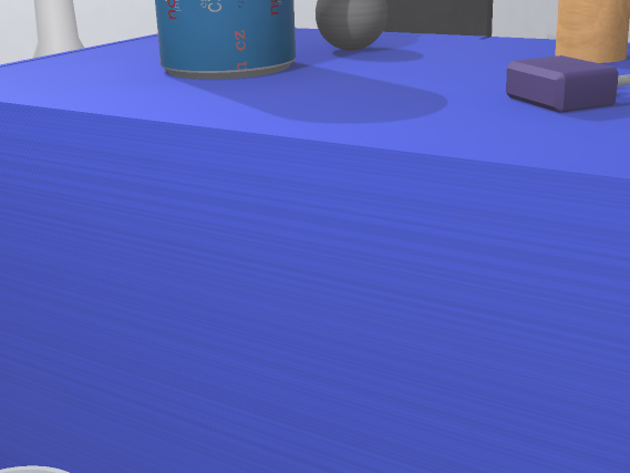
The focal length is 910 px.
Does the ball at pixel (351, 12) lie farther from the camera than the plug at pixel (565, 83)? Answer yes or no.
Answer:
Yes
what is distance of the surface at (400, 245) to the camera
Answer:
Roughly 33.3 centimeters.
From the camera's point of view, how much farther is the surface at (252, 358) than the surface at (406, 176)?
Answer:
The surface at (252, 358) is farther by 6.9 centimeters.
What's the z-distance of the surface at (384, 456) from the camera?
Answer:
That's 36.8 centimeters.
